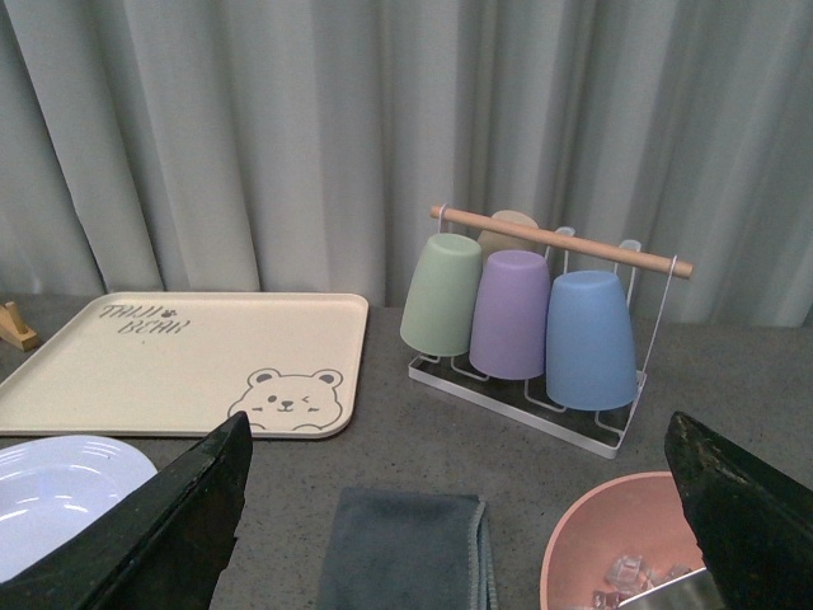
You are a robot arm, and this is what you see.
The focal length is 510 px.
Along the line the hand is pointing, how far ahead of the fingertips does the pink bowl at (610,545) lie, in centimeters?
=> 12.8 centimeters
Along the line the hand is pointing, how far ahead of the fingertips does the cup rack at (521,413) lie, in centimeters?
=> 30.7 centimeters
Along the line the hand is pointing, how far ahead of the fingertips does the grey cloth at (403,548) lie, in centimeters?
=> 16.1 centimeters
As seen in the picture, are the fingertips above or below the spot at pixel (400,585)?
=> Above
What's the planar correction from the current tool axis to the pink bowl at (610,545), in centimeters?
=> Right by 12.2 centimeters, down by 22.1 centimeters
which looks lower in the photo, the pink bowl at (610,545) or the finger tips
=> The pink bowl at (610,545)
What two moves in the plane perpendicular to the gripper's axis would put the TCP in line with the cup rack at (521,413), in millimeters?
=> Right by 104 millimeters, down by 269 millimeters
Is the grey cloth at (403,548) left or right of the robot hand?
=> Left
